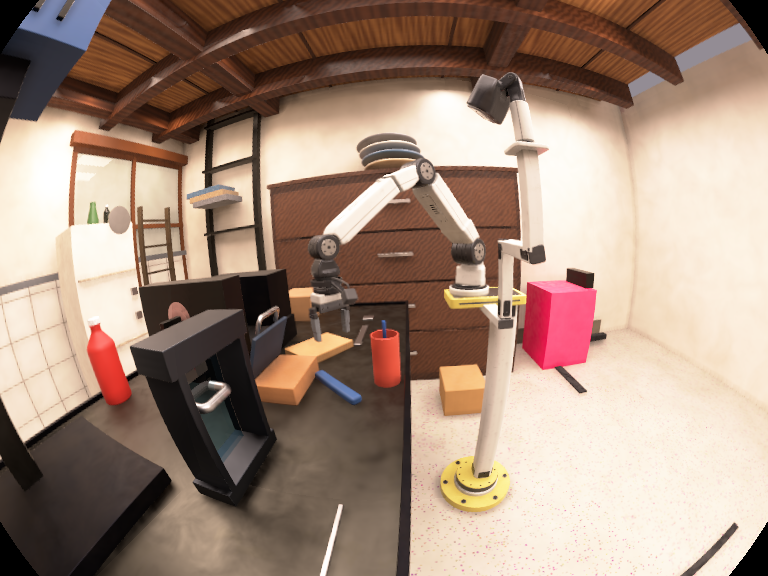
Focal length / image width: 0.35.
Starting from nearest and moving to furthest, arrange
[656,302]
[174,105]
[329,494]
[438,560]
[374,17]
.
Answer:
[329,494]
[438,560]
[374,17]
[174,105]
[656,302]

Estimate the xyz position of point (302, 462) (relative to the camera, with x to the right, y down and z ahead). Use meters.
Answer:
(-0.142, 0.305, 0.391)

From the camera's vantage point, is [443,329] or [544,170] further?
[544,170]

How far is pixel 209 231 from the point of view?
8.640 feet

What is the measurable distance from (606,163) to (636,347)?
2.162m

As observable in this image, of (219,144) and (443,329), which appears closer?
(443,329)

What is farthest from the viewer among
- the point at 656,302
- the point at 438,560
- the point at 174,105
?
the point at 656,302

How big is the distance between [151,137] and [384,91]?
108.64 inches

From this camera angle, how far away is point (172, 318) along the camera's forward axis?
0.572 meters

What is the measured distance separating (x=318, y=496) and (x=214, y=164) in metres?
3.496

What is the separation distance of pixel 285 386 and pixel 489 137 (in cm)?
281.1

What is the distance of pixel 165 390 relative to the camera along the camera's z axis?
0.245 metres

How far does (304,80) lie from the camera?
1811 mm

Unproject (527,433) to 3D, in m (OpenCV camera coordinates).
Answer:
(0.909, 0.922, 1.377)

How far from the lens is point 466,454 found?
1312mm

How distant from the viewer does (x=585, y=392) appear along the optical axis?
1.621 metres

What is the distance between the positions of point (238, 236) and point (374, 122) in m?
1.934

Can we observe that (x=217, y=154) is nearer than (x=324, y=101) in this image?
No

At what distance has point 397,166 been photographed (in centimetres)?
190.3

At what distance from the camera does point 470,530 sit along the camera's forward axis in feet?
2.656

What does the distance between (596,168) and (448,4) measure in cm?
247.1

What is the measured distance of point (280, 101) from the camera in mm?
2394

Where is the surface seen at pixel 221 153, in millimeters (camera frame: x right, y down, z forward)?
(-1944, -1609, 2557)
